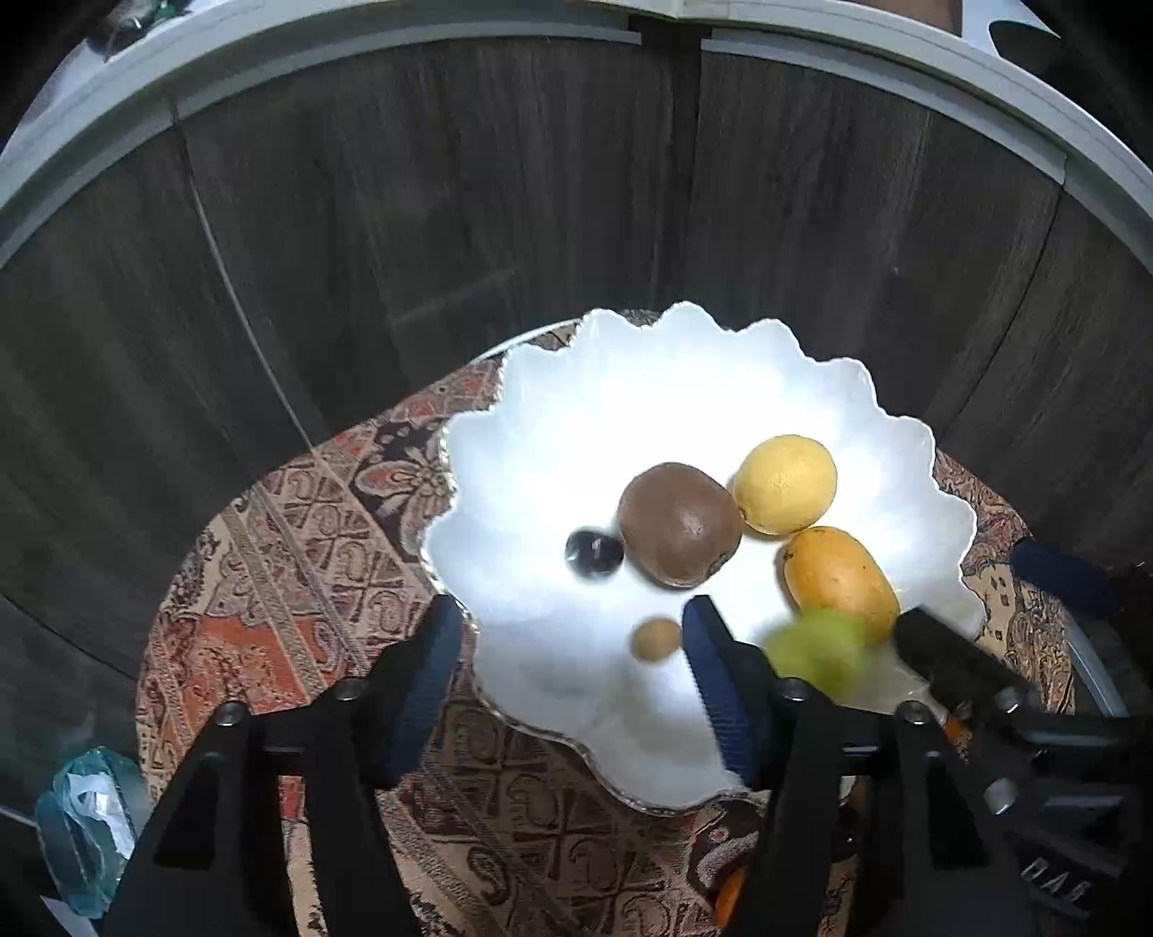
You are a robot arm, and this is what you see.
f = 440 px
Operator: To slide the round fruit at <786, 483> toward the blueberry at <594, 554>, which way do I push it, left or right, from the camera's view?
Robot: Left.
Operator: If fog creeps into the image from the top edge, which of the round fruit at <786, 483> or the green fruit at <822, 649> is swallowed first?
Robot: The round fruit.
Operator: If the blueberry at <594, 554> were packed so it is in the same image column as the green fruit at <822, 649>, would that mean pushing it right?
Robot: Yes.
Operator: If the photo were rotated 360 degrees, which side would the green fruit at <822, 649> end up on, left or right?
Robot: Right.
